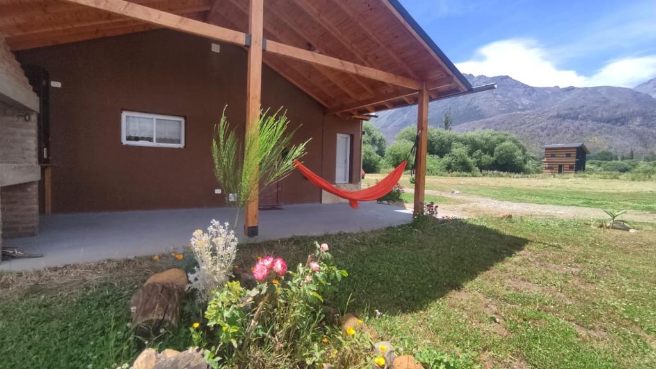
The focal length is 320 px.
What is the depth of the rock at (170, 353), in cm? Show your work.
Edges: (159, 353), (180, 352)
True span ≈ 8.4 cm
Span in the image = √((180 - 159)² + (353 - 352)²) = 21 px
Distance from the camera = focal length · true span / span in the image = 320 · 8.4 / 21 = 128.0 cm
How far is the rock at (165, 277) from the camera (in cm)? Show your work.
Edges: (146, 280), (188, 283)
True span ≈ 26.8 cm
Span in the image = √((188 - 146)² + (283 - 280)²) = 42 px
Distance from the camera = focal length · true span / span in the image = 320 · 26.8 / 42 = 204.2 cm
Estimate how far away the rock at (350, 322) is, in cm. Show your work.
Edges: (341, 323), (362, 323)
True span ≈ 13.0 cm
Span in the image = 362 - 341 = 21 px
Distance from the camera = focal length · true span / span in the image = 320 · 13.0 / 21 = 198.1 cm
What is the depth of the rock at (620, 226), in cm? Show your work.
Edges: (611, 224), (631, 228)
True span ≈ 36.9 cm
Span in the image = √((631 - 611)² + (228 - 224)²) = 20 px
Distance from the camera = focal length · true span / span in the image = 320 · 36.9 / 20 = 590.4 cm
